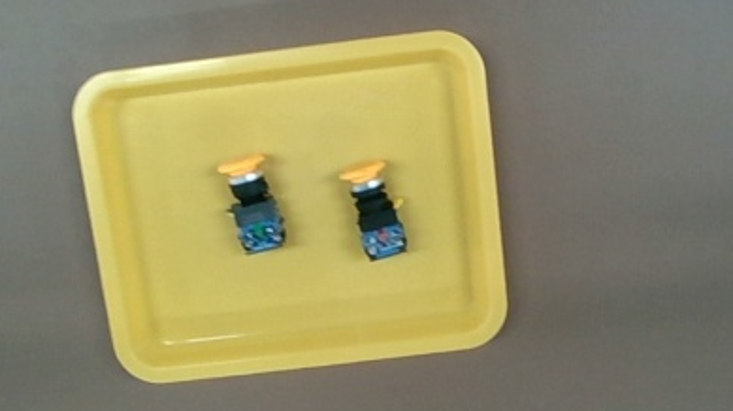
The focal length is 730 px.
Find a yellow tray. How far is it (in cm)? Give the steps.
Position in the image: (198, 310)
Endpoints: (94, 231), (495, 184)
Size in the image = sqrt((495 - 94)**2 + (231 - 184)**2) = 404 px
Physical size ~ 33.2 cm
Distance = focal length * physical size / size in the image = 730 * 33.2 / 404 = 60.0 cm
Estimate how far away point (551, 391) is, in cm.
64.9
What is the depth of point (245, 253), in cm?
63.1
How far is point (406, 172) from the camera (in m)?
0.62
